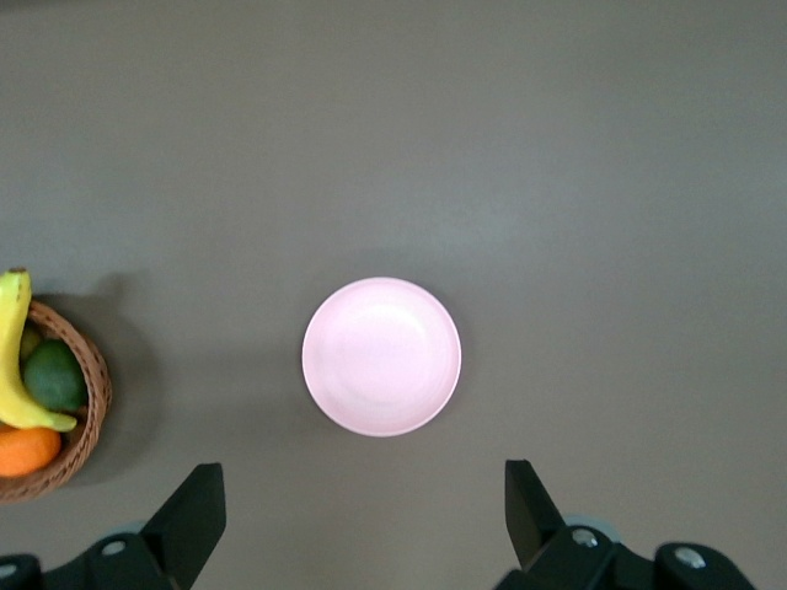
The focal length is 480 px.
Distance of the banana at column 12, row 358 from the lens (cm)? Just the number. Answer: 52.4
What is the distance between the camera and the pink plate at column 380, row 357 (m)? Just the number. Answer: 0.605
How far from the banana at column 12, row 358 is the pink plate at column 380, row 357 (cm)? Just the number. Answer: 41.4
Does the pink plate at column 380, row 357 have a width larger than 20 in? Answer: no
